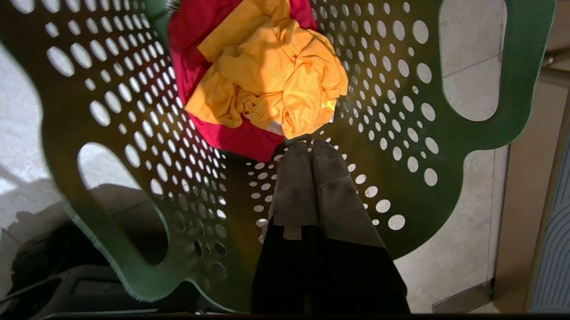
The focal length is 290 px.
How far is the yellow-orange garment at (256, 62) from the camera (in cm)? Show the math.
Physical size ≈ 23.2 cm
Edge pixels: (201, 51), (346, 82)
Apparent size = √((346 - 201)² + (82 - 51)²) = 148 px
Distance = focal length × physical size / apparent size = 290 × 23.2 / 148 = 45.5 cm
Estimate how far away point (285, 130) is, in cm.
46.8
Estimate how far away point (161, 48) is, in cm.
39.4
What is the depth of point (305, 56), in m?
0.44
